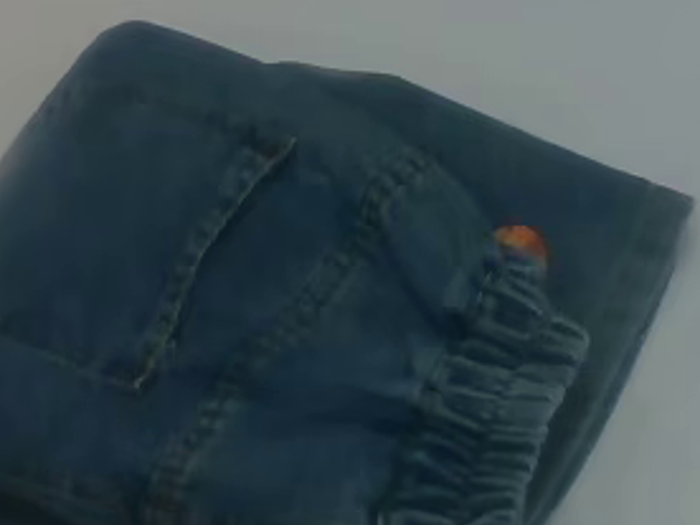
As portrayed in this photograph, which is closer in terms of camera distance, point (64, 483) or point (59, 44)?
point (64, 483)

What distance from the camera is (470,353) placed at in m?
0.541

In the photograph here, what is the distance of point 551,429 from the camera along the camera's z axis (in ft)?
1.714

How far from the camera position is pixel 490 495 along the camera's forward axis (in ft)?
1.632

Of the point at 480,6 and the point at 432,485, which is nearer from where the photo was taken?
the point at 432,485

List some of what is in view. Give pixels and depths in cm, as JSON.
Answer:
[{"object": "waistband", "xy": [475, 445], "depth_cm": 50.9}, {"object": "pants", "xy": [194, 325], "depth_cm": 56.4}]

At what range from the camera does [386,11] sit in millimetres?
711

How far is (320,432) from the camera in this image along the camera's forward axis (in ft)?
1.684

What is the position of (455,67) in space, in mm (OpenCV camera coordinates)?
(46, -84, 676)

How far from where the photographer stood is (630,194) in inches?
23.42

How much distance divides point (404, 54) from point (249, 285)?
0.162 meters

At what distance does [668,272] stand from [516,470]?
111mm

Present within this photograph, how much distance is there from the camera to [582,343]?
541 mm

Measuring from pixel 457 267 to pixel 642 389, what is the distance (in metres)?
0.083

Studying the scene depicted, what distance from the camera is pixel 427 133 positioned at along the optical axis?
62.6 cm

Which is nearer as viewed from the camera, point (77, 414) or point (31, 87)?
point (77, 414)

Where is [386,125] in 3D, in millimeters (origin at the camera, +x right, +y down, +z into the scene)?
(15, -55, 629)

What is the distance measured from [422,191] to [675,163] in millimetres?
107
